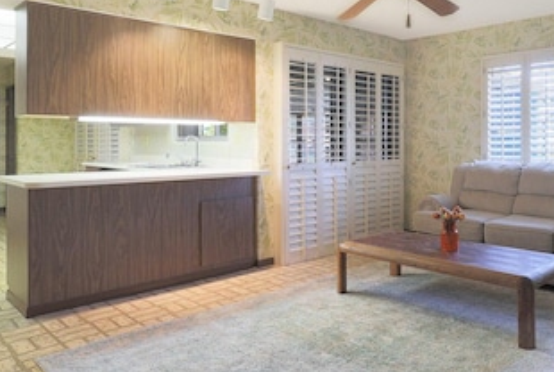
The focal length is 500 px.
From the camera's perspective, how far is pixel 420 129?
19.7ft

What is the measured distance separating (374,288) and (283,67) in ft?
7.37

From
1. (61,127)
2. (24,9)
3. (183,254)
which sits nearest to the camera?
(24,9)

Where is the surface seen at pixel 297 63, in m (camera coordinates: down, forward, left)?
(-1.24, 4.97, -0.22)

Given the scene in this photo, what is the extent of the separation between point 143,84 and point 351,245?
211 cm

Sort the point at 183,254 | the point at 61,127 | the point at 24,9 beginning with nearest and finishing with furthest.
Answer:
1. the point at 24,9
2. the point at 183,254
3. the point at 61,127

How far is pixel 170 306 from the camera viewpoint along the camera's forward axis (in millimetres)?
3826

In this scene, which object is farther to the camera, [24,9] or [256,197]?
[256,197]

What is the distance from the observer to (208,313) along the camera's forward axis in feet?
11.9

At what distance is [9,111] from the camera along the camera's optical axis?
872 centimetres

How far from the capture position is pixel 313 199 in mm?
5173

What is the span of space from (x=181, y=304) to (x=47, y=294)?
2.91 feet

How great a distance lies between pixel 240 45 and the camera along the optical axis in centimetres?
471

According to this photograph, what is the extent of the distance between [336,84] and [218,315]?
9.27 ft

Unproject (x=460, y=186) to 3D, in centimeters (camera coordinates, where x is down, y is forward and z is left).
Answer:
(0, 507, -191)

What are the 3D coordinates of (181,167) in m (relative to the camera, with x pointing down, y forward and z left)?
(-0.21, 5.29, 0.95)

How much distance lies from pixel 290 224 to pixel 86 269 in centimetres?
190

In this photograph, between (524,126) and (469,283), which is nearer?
(469,283)

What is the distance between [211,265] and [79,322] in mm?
1241

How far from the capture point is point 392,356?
280cm

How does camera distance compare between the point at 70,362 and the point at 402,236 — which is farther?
the point at 402,236

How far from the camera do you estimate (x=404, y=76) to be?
6076 mm

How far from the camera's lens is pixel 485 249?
3.54 metres
